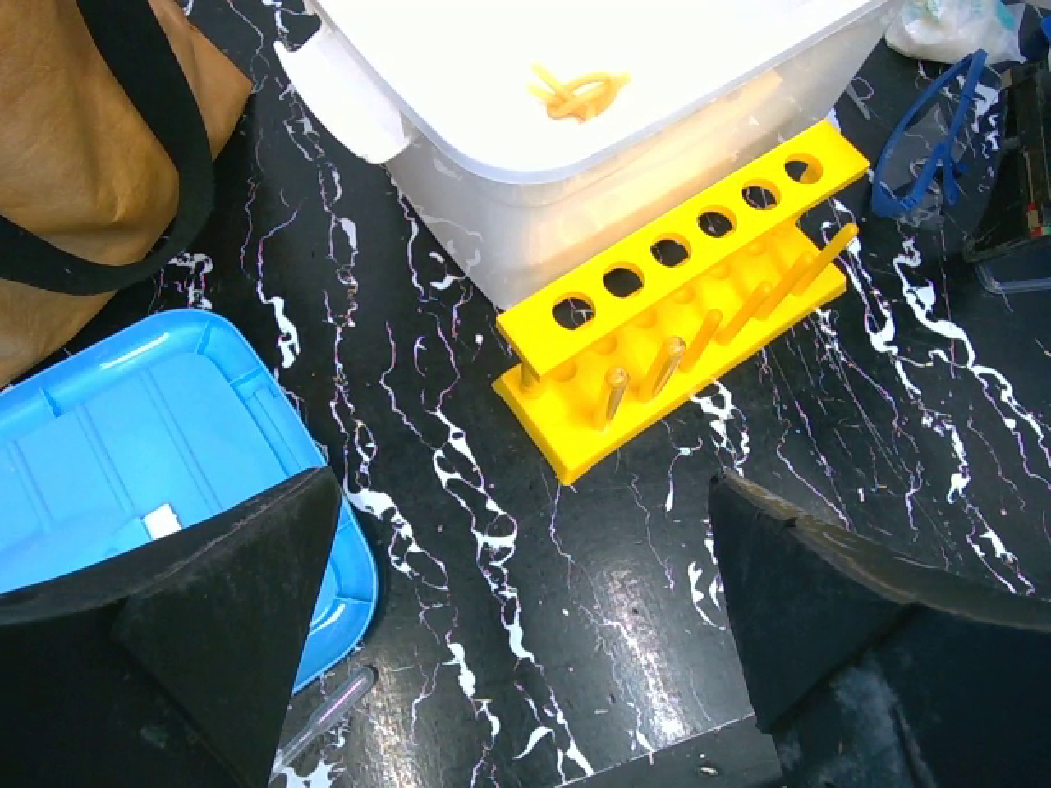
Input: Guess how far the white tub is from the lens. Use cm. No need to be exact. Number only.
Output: 26
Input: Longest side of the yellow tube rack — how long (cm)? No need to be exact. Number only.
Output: 24
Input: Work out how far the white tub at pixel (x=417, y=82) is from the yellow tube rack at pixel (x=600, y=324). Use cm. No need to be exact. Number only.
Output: 14
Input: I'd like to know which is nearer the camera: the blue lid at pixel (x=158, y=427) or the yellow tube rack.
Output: yellow tube rack
